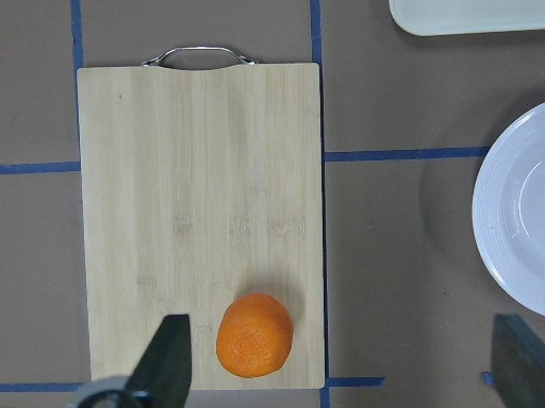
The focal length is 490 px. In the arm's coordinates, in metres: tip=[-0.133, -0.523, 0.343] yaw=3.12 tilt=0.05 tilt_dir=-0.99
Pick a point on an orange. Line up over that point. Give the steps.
Orange: pixel (256, 328)
Going straight down, the gripper lands at: (319, 188)
Gap right in the picture ~ -0.059 m
Gap up in the picture ~ -0.121 m
Picture right, in the arm's axes = (cos(yaw), sin(yaw)) = (cos(3.12), sin(3.12)) = (-1.000, 0.022)
Picture up, in the arm's axes = (-sin(yaw), cos(yaw)) = (-0.022, -1.000)
Move = gap right * picture right + gap up * picture up = -0.059 * (-1.000, 0.022) + (-0.121) * (-0.022, -1.000) = (0.062, 0.120) m
Target = tip + move = (-0.133, -0.523) + (0.062, 0.120) = (-0.071, -0.403) m
Length of the move = sqrt(0.062**2 + 0.120**2) = 0.135 m
Lined up already (within 0.02 m)? 0.135 >= 0.02, so no
